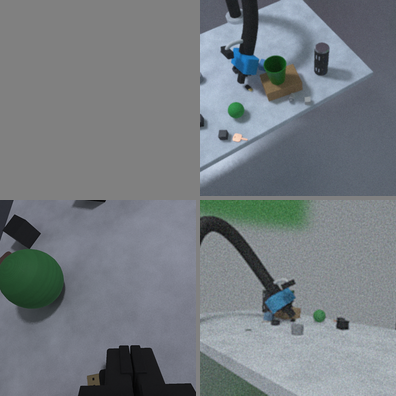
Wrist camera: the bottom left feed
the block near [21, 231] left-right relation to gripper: left
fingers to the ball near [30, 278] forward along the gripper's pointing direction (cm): 4.2
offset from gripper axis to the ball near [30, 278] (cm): left 7.8; up 4.7
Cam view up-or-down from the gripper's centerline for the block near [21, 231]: up
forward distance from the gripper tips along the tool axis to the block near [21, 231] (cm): 12.6
